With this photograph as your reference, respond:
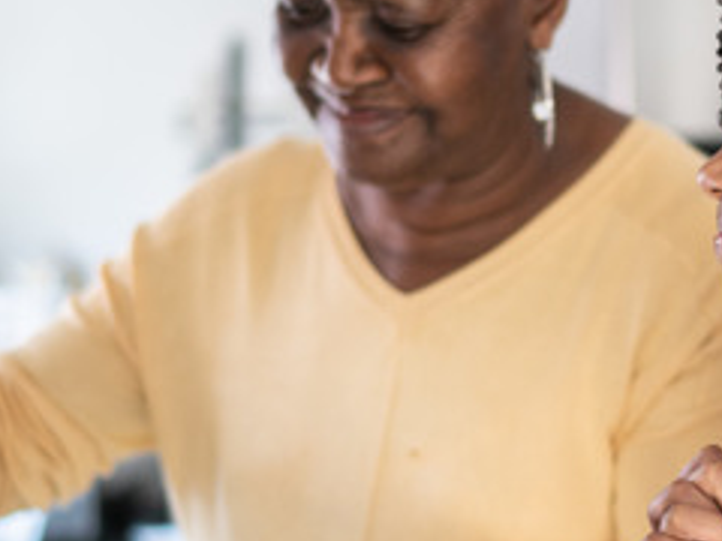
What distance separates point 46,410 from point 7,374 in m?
0.05

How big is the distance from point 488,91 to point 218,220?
33 cm

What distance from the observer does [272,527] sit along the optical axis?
1.57m

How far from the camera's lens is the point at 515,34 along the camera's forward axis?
1.49 metres

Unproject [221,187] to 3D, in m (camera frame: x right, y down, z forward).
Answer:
(-0.12, -0.07, 1.72)

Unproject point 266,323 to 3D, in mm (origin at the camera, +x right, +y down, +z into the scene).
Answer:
(-77, 44, 1631)

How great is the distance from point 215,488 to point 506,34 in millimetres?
455

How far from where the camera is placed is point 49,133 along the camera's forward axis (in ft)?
13.6

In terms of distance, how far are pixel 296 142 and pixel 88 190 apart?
97.3 inches

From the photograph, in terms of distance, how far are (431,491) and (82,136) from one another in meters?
2.76

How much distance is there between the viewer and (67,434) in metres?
1.73

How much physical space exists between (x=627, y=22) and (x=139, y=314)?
5.76 feet

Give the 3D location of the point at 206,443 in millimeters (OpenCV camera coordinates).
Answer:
(-129, 145, 1653)

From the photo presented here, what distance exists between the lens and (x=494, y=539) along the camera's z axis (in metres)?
1.50

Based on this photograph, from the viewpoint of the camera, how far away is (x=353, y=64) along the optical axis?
1.43 metres

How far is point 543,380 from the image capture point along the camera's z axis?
4.91 ft

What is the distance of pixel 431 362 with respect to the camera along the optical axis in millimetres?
1528

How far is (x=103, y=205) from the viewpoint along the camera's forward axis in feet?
13.6
